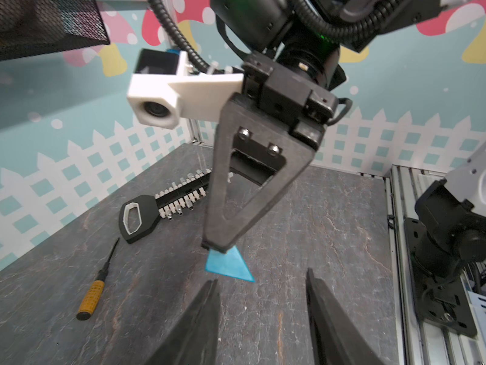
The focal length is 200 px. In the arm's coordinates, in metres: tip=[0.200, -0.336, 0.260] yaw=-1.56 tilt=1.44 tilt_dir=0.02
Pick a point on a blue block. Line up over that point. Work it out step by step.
Blue block: pixel (229, 267)
Spot straight below the gripper: below the image
Offset right in the image ≈ -0.019 m
Offset up in the image ≈ 0.019 m
Image right, in the arm's axes = (cos(yaw), sin(yaw)) = (cos(-1.56), sin(-1.56)) = (0.011, -1.000)
Image up, in the arm's axes = (-sin(yaw), cos(yaw)) = (1.000, 0.011)
Move = offset right · image right + offset up · image up = -0.019 · (0.011, -1.000) + 0.019 · (1.000, 0.011) = (0.019, 0.019) m
Goal = tip + move = (0.200, -0.336) + (0.019, 0.019) = (0.219, -0.317) m
Length of the move = √(0.019² + 0.019²) = 0.027 m
Lined up before moving (within 0.02 m)? 0.027 ≥ 0.02, so no
